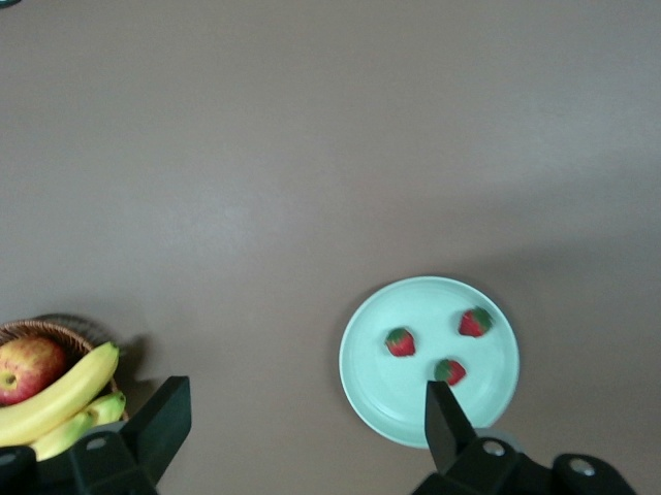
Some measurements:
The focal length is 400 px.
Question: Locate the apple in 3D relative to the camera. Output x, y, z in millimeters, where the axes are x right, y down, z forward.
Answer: -334, 122, 441

